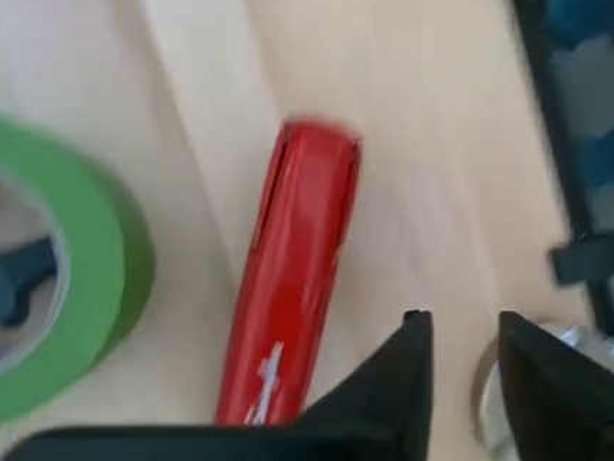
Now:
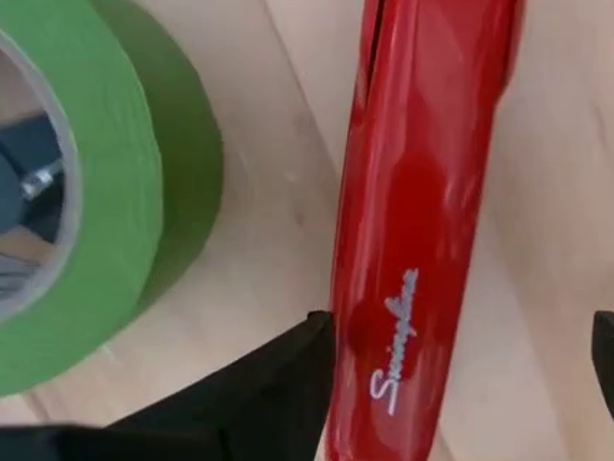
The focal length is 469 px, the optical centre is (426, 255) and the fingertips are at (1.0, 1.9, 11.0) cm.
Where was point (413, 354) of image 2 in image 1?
[276, 396]
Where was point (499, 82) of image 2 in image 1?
[337, 236]
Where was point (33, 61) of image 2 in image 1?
[50, 209]
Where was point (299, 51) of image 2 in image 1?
[218, 205]
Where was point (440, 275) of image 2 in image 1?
[298, 347]
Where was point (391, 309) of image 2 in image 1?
[264, 366]
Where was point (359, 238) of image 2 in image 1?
[247, 329]
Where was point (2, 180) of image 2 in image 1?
[0, 286]
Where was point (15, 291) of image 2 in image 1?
out of view
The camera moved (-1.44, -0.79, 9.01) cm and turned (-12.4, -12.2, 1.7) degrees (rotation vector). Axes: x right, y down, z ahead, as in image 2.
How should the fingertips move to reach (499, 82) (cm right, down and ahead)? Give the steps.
In image 1: (337, 236)
Lens distortion: small
With the camera's turn undone = (337, 236) rotated by (12.4, 12.2, -1.7) degrees = (435, 134)
Shift in x = 435 - 499 = -64 px
Pixels from centre = 435 - 426 = 9 px
Depth = (focal length · move right - pixels from centre · move ahead) / shift = (469 · (-1.44) - 9 · 9.01) / (-64) = (-675.36 - 81.09) / (-64) = -756.45 / (-64) = 11.8 cm
Right of the camera = (x - centre x) · depth / focal length = (499 - 426) · 11.8 / 469 = 1.8 cm
Down from the camera = (y - centre y) · depth / focal length = (82 - 255) · 11.8 / 469 = -4.4 cm
Offset = (right, down, depth) - fingertips = (1.8, -4.4, 11.8) - (1.0, 1.9, 11.0) = (0.8, -6.3, 0.8) cm
Between the fingers? no
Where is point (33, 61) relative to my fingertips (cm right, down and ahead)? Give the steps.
In image 1: (50, 209)
Lens distortion: small
With the camera's turn undone = (50, 209) rotated by (12.4, 12.2, -1.7) degrees = (179, 125)
Shift in x = 179 - 33 = 146 px
Pixels from centre = 179 - 426 = -247 px
Depth = (focal length · move right - pixels from centre · move ahead) / shift = (469 · (-1.44) - (-247) · 9.01) / 146 = (-675.36 - (-2225.47)) / 146 = 1550.11 / 146 = 10.6 cm
Right of the camera ≈ -9.0 cm
Down from the camera ≈ -4.5 cm
Offset = (right, down, depth) - fingertips = (-9.0, -4.5, 10.6) - (1.0, 1.9, 11.0) = (-10.0, -6.4, -0.4) cm
Between the fingers? no
